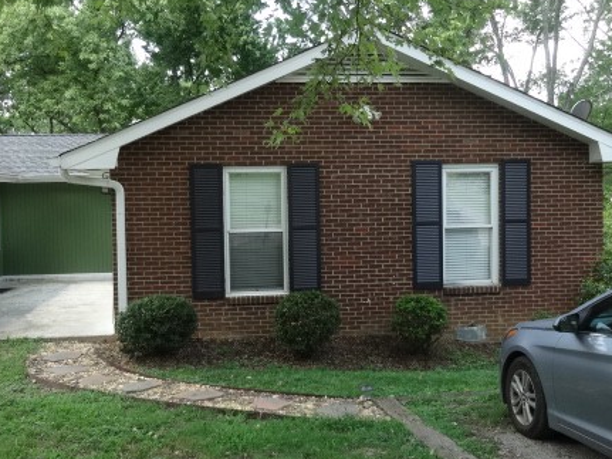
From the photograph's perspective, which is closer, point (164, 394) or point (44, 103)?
point (164, 394)

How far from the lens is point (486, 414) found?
19.0ft

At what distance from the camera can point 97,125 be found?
25.0m

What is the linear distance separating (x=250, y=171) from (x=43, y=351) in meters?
3.57

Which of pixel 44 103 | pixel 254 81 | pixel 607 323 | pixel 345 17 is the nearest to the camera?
pixel 607 323

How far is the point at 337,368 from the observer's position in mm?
7995

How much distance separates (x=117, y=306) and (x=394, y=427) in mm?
4912

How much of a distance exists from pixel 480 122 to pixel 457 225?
149cm

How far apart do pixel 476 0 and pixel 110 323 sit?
24.8ft

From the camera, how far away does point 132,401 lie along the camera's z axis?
6.00 meters

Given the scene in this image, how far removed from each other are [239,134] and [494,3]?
172 inches

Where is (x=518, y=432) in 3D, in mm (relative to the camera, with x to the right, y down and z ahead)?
(1716, 1635, 5285)

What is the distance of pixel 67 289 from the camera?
14.9 m

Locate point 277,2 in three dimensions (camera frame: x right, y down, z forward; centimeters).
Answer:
(-28, -225, 649)

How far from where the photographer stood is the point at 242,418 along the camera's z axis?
555 cm

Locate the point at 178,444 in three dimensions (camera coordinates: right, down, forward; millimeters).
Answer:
(-944, 1585, 4848)

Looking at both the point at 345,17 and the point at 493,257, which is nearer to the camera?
the point at 345,17

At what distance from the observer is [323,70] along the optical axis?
5635 mm

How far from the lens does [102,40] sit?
22173 mm

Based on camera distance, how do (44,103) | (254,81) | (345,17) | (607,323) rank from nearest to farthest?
(607,323) < (345,17) < (254,81) < (44,103)

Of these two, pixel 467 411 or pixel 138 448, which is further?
pixel 467 411

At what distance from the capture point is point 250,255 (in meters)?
9.02

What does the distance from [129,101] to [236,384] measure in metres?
17.4
